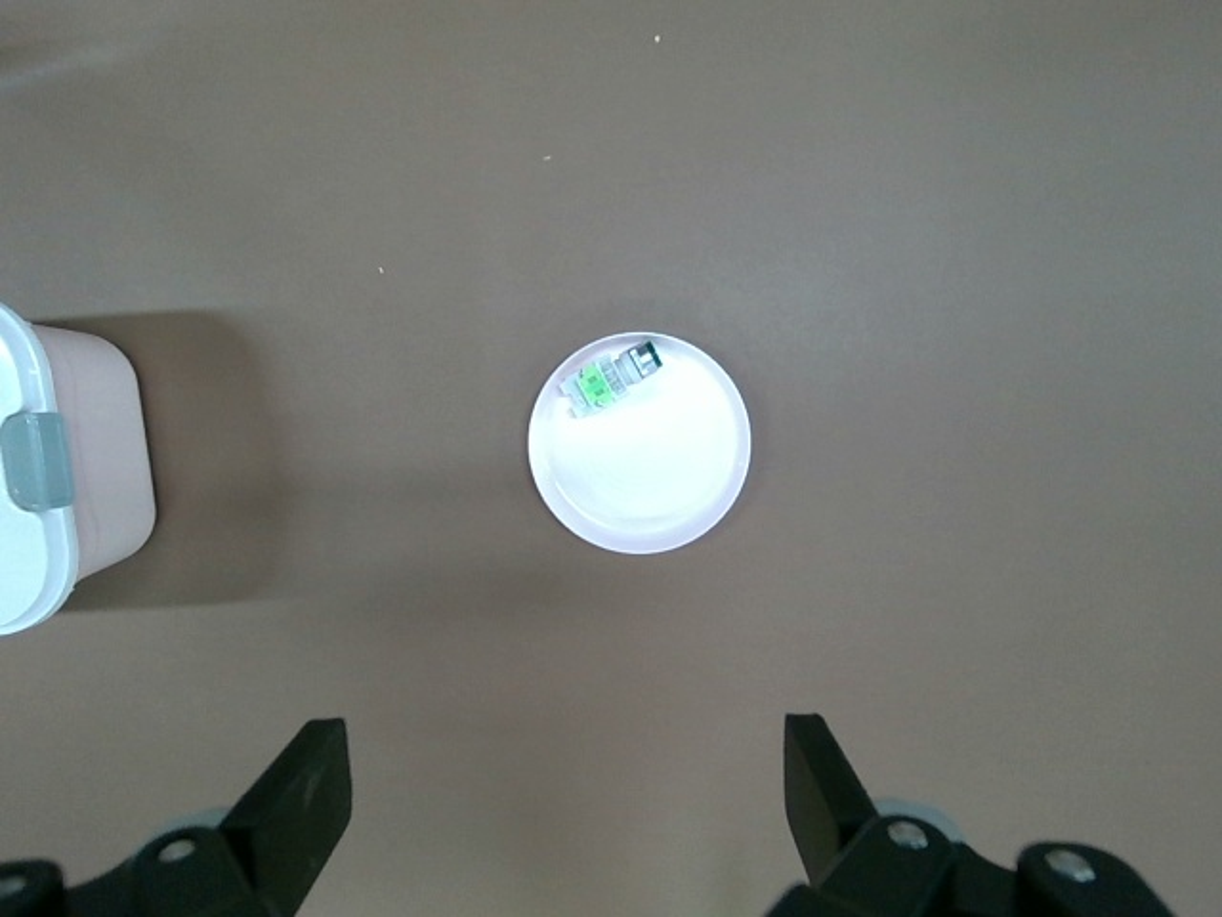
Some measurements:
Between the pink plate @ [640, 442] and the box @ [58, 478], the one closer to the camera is the box.
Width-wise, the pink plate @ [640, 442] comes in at 0.186 metres.
